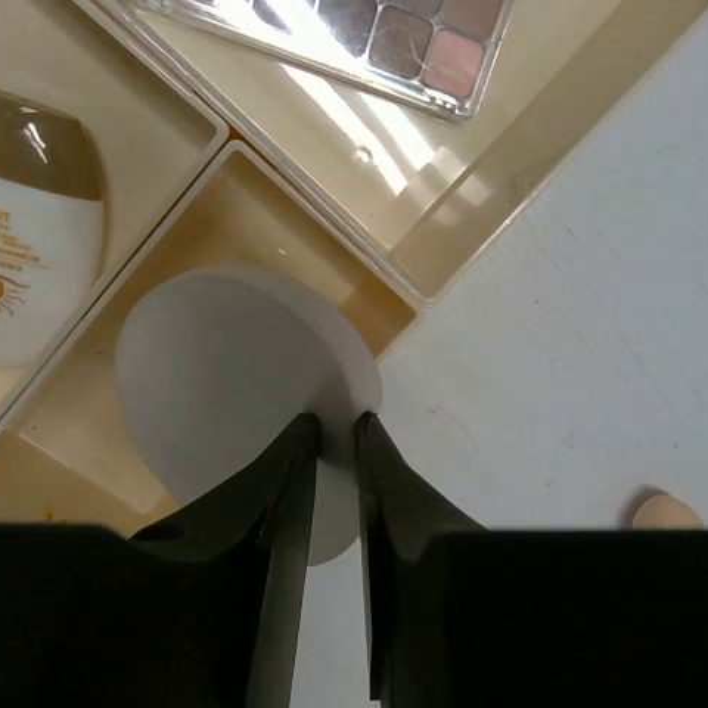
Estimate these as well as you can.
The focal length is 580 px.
Along the approach direction, how far must the gripper still advance to reach the multicoloured palette in cm?
13.4 centimeters.
For this frame, decide whether the end effector is aligned with the multicoloured palette to within 2 centimeters.
No.
